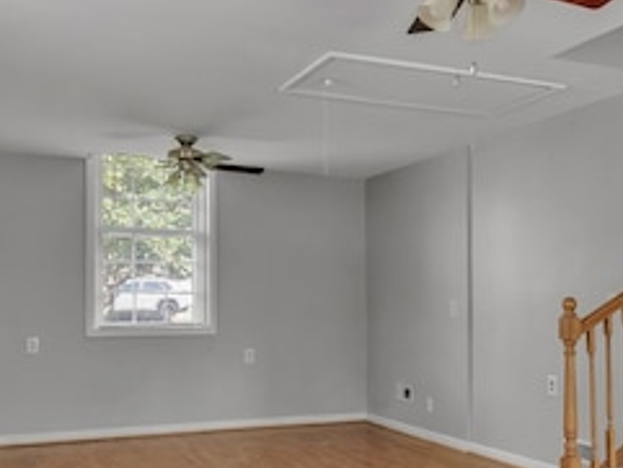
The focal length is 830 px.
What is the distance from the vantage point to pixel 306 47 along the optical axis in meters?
3.87

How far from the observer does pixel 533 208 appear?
5468 mm

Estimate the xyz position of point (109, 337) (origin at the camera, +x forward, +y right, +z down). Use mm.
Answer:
(6794, -1646, 865)

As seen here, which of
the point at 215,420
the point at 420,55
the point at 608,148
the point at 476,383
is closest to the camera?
the point at 420,55

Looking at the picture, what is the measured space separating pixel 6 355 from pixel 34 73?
2.92 metres

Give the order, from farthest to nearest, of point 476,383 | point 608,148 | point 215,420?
point 215,420 > point 476,383 > point 608,148

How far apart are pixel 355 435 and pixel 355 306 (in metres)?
1.34

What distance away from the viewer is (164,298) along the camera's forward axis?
7053 mm

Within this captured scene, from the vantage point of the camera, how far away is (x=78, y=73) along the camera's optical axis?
4.34 metres

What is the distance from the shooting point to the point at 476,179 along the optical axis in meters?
6.08

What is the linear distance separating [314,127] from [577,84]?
1761 millimetres

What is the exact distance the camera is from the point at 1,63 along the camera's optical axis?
417cm

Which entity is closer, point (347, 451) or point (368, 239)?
point (347, 451)

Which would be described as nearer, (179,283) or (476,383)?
(476,383)

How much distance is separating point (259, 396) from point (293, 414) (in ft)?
1.18

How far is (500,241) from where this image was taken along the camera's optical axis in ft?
19.0

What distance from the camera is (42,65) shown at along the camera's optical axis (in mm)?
4202

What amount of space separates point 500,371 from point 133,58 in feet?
10.7

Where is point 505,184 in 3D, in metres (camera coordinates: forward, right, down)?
(5.75, 1.36, -0.33)

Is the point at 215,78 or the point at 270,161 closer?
the point at 215,78

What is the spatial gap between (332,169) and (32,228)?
8.19 ft

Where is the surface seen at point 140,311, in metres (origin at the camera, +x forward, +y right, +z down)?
(6.97, -1.42, 0.67)

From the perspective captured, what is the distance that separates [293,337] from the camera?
24.2 feet
